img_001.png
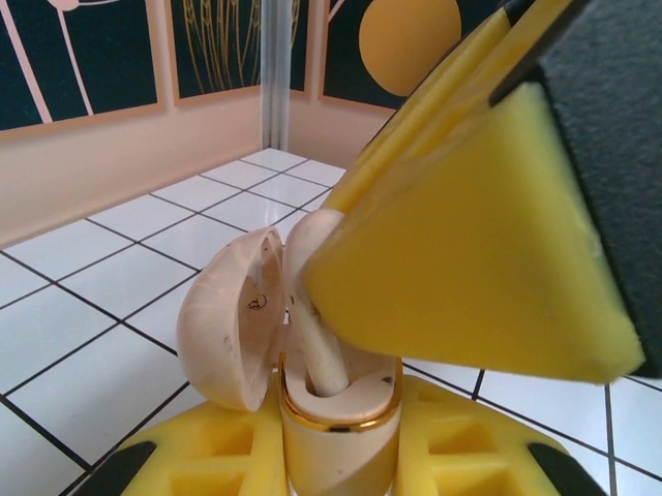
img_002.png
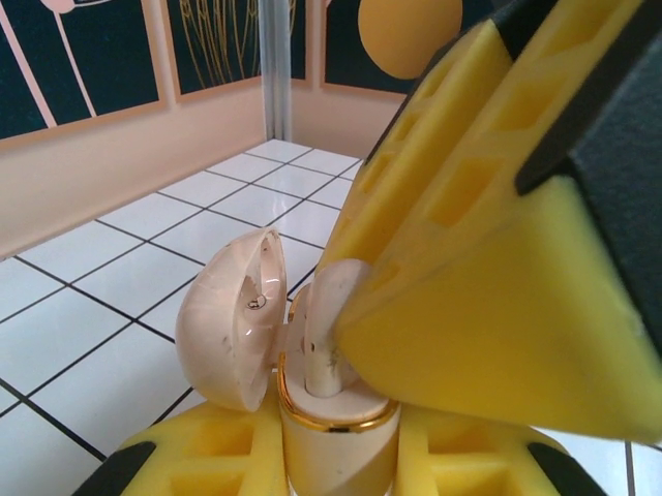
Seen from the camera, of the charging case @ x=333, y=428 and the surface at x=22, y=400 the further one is the surface at x=22, y=400.
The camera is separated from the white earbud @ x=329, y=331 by 64 mm.
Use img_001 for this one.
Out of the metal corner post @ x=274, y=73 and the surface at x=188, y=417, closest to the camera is the surface at x=188, y=417.
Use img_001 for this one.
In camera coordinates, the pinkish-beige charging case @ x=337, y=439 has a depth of 62 mm.
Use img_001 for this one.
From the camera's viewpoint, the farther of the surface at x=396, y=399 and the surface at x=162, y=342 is the surface at x=162, y=342.
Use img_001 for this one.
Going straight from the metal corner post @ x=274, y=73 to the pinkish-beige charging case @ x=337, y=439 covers 835 mm.
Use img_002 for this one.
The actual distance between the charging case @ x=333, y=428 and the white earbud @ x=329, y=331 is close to 15 mm.
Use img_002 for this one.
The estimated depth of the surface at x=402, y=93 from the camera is 721 mm.
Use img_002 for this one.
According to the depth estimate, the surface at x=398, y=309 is 51 mm from the camera.
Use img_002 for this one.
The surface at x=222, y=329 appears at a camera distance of 61 mm.
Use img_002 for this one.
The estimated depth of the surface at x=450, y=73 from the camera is 76 mm.
